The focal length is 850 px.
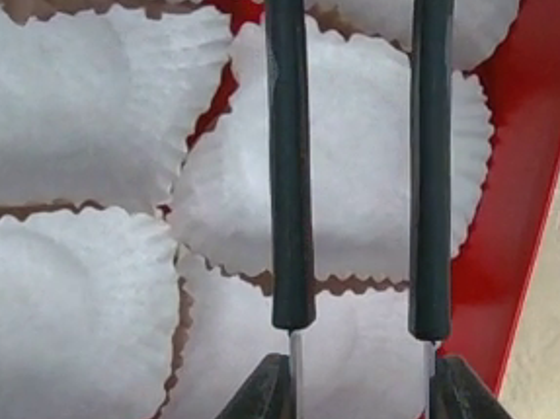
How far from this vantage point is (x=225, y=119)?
0.751 ft

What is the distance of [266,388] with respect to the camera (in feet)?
0.400

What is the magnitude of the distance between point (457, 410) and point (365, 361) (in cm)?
15.9

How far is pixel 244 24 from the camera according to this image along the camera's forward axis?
22.4 cm

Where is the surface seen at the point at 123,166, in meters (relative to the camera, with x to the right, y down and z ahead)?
(-0.039, -0.011, 0.226)

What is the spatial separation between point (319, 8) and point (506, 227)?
0.246ft

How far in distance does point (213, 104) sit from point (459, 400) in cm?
13.3

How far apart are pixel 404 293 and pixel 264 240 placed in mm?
46

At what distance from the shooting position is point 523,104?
0.737 ft

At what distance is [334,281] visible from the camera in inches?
9.76

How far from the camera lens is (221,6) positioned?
0.224 meters

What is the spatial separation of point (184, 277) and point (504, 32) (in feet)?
0.370

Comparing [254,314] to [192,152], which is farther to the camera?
[254,314]

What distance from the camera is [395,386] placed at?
26.7cm

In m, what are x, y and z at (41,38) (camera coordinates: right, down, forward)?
(-0.056, -0.041, 0.216)

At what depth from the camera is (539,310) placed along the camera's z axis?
0.932 ft

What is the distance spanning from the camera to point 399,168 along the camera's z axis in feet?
0.798

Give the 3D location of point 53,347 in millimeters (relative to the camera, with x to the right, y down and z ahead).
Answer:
(-65, 40, 250)
